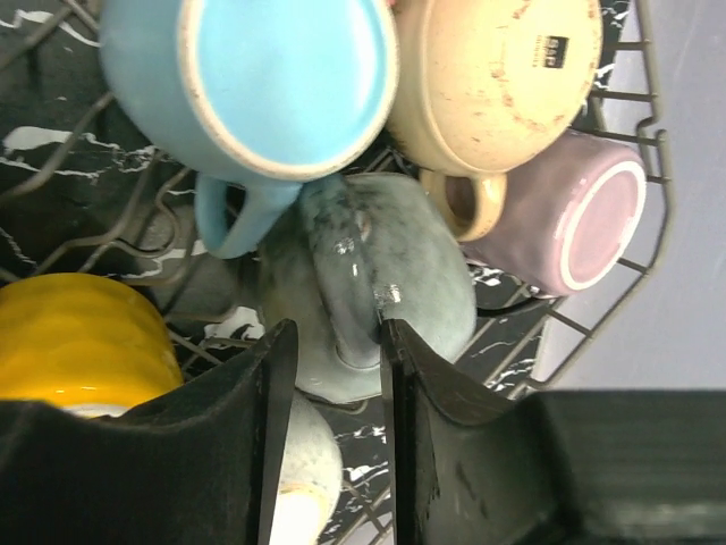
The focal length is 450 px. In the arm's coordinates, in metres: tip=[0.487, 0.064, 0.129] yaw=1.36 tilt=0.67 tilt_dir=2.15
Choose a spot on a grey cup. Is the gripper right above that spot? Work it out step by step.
Grey cup: at (364, 252)
Spot straight below the gripper: (334, 322)
Error right in the image ≈ 0.015 m
Error up in the image ≈ 0.022 m
Image right, in the arm's axes = (cos(yaw), sin(yaw)) = (cos(1.36), sin(1.36)) = (0.209, 0.978)
Image up, in the arm's axes = (-sin(yaw), cos(yaw)) = (-0.978, 0.209)
Move = error right * image right + error up * image up = 0.015 * (0.209, 0.978) + 0.022 * (-0.978, 0.209) = (-0.018, 0.019) m
Goal = tip + move = (0.487, 0.064) + (-0.018, 0.019) = (0.469, 0.083) m
Length of the move = sqrt((-0.018)^2 + 0.019^2) = 0.026 m
Lined up (within 0.02 m)? 0.026 >= 0.02, so no
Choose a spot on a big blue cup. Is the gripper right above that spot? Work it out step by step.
Big blue cup: at (263, 93)
Spot straight below the gripper: (334, 322)
Error right in the image ≈ -0.022 m
Error up in the image ≈ 0.072 m
Image right, in the arm's axes = (cos(yaw), sin(yaw)) = (cos(1.36), sin(1.36)) = (0.209, 0.978)
Image up, in the arm's axes = (-sin(yaw), cos(yaw)) = (-0.978, 0.209)
Move = error right * image right + error up * image up = -0.022 * (0.209, 0.978) + 0.072 * (-0.978, 0.209) = (-0.075, -0.006) m
Goal = tip + move = (0.487, 0.064) + (-0.075, -0.006) = (0.412, 0.058) m
Length of the move = sqrt((-0.075)^2 + (-0.006)^2) = 0.075 m
Lined up (within 0.02 m)? 0.075 >= 0.02, so no
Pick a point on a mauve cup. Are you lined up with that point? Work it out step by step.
Mauve cup: at (575, 198)
Spot straight below the gripper: (334, 322)
Error right in the image ≈ 0.129 m
Error up in the image ≈ 0.027 m
Image right, in the arm's axes = (cos(yaw), sin(yaw)) = (cos(1.36), sin(1.36)) = (0.209, 0.978)
Image up, in the arm's axes = (-sin(yaw), cos(yaw)) = (-0.978, 0.209)
Move = error right * image right + error up * image up = 0.129 * (0.209, 0.978) + 0.027 * (-0.978, 0.209) = (0.001, 0.132) m
Goal = tip + move = (0.487, 0.064) + (0.001, 0.132) = (0.488, 0.196) m
Length of the move = sqrt(0.001^2 + 0.132^2) = 0.132 m
Lined up (within 0.02 m)? 0.132 >= 0.02, so no
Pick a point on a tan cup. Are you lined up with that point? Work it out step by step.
Tan cup: at (497, 73)
Spot straight below the gripper: (334, 322)
Error right in the image ≈ 0.069 m
Error up in the image ≈ 0.079 m
Image right, in the arm's axes = (cos(yaw), sin(yaw)) = (cos(1.36), sin(1.36)) = (0.209, 0.978)
Image up, in the arm's axes = (-sin(yaw), cos(yaw)) = (-0.978, 0.209)
Move = error right * image right + error up * image up = 0.069 * (0.209, 0.978) + 0.079 * (-0.978, 0.209) = (-0.063, 0.084) m
Goal = tip + move = (0.487, 0.064) + (-0.063, 0.084) = (0.424, 0.148) m
Length of the move = sqrt((-0.063)^2 + 0.084^2) = 0.105 m
Lined up (within 0.02 m)? 0.105 >= 0.02, so no
